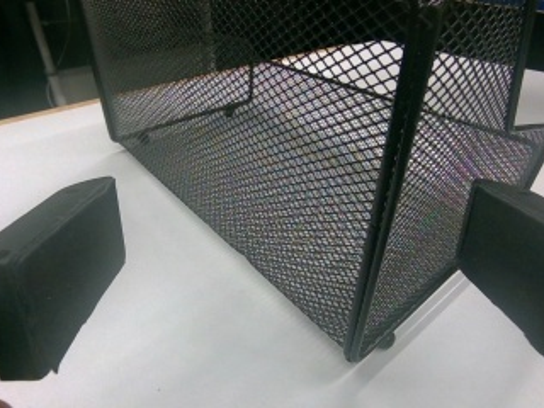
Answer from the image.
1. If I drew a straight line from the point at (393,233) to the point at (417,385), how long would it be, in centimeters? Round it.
Roughly 9 centimeters.
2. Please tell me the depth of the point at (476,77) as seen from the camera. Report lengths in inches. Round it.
Roughly 5 inches.
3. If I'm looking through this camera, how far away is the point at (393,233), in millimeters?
Roughly 133 millimeters.
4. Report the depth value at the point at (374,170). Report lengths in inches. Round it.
Roughly 5 inches.
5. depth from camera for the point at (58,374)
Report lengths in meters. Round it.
Roughly 0.17 meters.
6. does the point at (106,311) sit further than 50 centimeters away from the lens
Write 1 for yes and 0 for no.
0
